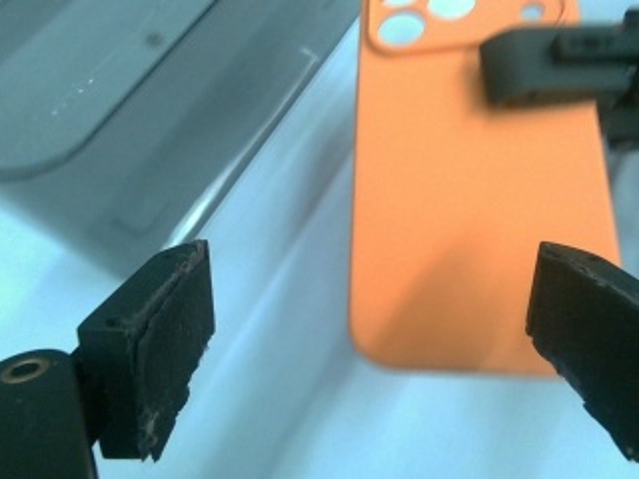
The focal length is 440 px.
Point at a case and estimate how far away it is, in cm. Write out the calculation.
Location: (480, 200)
Edge pixels: (354, 188), (608, 188)
Span in the image = 608 - 354 = 254 px
True span: about 7.5 cm
Depth = focal length * true span / span in the image = 440 * 7.5 / 254 = 13.0 cm
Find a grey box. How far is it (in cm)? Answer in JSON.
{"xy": [60, 100], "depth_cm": 21.4}
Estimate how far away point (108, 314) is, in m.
0.07
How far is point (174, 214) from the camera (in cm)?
19.9
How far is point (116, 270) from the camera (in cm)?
18.8
